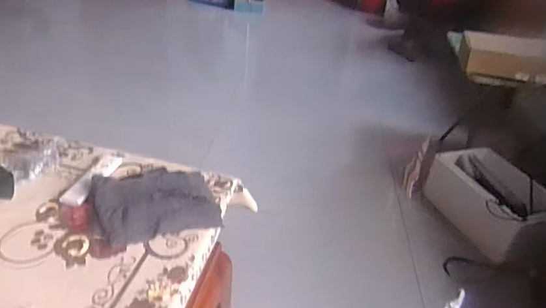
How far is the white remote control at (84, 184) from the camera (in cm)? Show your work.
Edge pixels: (65, 205), (117, 155)
Actual span across the view ≈ 12.8 cm
Apparent span = √((117 − 65)² + (205 − 155)²) = 72 px
Focal length ≈ 430 px
Depth = focal length × actual span / apparent span = 430 × 12.8 / 72 = 76.4 cm
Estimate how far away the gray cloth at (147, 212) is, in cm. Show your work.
Edge pixels: (96, 221), (216, 197)
Actual span across the view ≈ 20.4 cm
Apparent span = √((216 − 96)² + (221 − 197)²) = 122 px
Depth = focal length × actual span / apparent span = 430 × 20.4 / 122 = 71.9 cm
